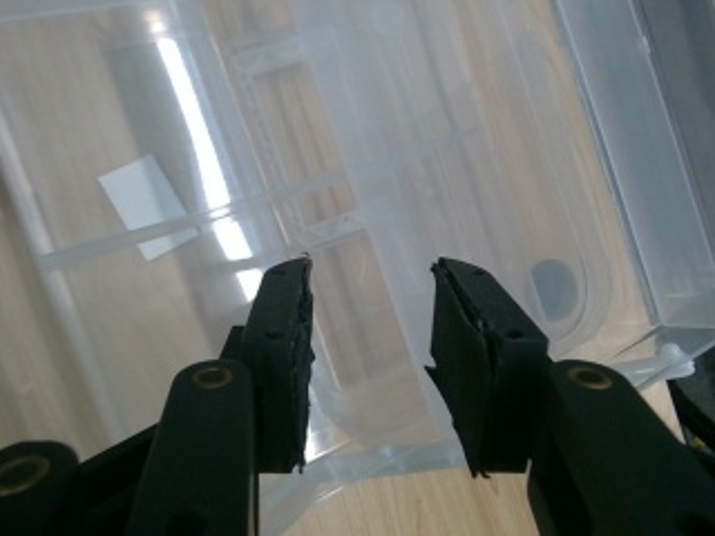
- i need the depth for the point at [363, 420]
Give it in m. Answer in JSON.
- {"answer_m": 0.31}
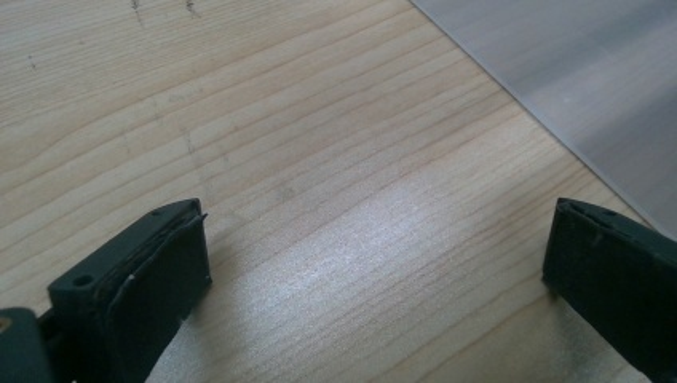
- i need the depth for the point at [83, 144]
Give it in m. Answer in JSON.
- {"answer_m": 0.12}
